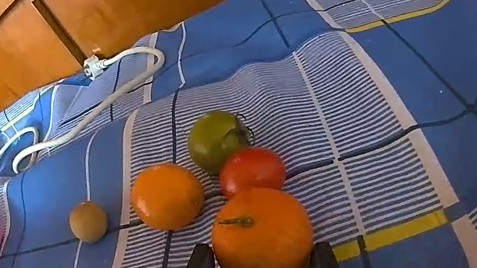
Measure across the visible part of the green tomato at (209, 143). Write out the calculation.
Real size ~ 3.3 cm
Edge pixels: (192, 160), (239, 118)
Size in the image = sqrt((239 - 192)**2 + (160 - 118)**2) = 63 px
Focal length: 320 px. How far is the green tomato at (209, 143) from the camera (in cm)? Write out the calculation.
Distance = focal length * real size / size in the image = 320 * 3.3 / 63 = 16.8 cm
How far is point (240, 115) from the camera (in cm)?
19.9
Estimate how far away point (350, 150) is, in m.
0.152
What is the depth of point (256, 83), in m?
0.212
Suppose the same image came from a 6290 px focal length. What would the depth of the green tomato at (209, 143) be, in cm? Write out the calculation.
Distance = focal length * real size / size in the image = 6290 * 3.3 / 63 = 329.5 cm
